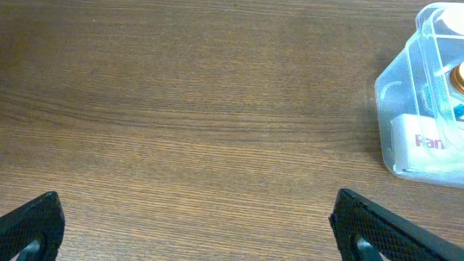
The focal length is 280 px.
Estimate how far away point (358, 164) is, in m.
0.277
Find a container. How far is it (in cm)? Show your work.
Position in the image: (417, 106)
Edges: (425, 7), (425, 181)
Apparent size = 181 - 7 = 174 px
Actual size: about 15.5 cm
Depth = focal length * actual size / apparent size = 280 * 15.5 / 174 = 24.9 cm
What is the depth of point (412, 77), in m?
0.247
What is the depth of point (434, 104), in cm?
20.3
